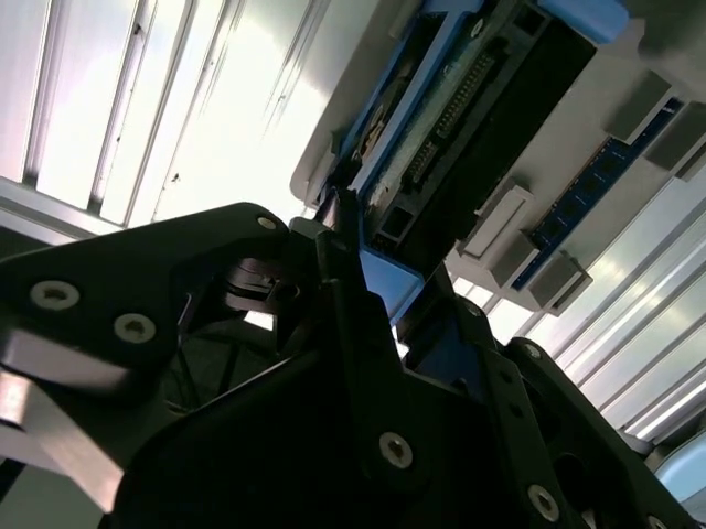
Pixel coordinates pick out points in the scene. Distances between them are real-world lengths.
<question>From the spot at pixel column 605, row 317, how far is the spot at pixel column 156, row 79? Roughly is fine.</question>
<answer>approximately 35 centimeters</answer>
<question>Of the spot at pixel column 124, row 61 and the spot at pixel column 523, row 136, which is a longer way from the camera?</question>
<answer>the spot at pixel column 124, row 61</answer>
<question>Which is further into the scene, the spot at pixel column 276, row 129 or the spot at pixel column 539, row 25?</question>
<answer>the spot at pixel column 276, row 129</answer>
